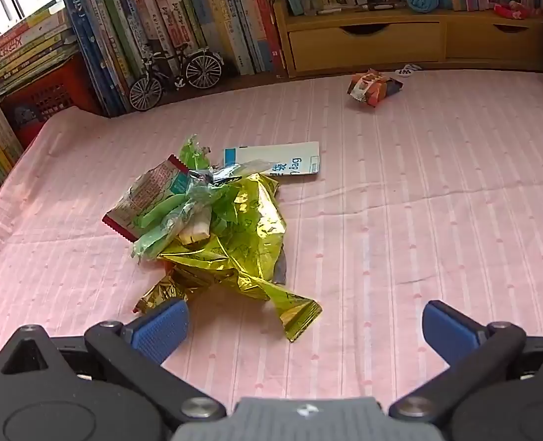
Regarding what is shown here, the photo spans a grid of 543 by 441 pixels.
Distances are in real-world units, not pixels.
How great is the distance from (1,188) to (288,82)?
525 millimetres

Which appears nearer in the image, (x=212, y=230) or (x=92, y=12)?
(x=212, y=230)

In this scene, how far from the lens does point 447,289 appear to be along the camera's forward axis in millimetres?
293

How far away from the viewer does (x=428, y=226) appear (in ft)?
1.106

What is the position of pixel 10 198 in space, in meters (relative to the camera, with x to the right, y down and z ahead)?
(-0.442, -0.034, 0.508)

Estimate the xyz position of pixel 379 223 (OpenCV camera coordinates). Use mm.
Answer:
(106, 3, 355)

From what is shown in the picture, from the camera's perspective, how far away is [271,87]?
57.1 cm

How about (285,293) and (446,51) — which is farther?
(446,51)

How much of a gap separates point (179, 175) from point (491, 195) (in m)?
0.317

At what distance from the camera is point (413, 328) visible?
280mm

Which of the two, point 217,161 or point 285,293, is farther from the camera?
point 217,161

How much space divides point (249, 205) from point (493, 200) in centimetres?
25.4

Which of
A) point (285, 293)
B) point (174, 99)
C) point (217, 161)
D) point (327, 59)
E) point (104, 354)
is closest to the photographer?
point (104, 354)

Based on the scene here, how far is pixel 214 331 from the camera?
0.322 metres

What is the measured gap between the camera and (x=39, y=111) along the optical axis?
0.637 metres

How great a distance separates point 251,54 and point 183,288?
44.2 centimetres

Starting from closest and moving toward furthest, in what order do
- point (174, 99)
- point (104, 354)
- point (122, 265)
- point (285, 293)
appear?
point (104, 354)
point (285, 293)
point (122, 265)
point (174, 99)

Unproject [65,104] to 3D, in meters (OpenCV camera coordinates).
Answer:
(-0.411, -0.222, 0.622)

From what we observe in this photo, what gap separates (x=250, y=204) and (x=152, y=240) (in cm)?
10.8

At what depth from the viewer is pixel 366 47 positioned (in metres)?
0.523

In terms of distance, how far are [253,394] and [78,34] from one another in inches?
24.56

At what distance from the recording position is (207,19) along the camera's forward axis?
1.858ft

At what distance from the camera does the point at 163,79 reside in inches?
24.25
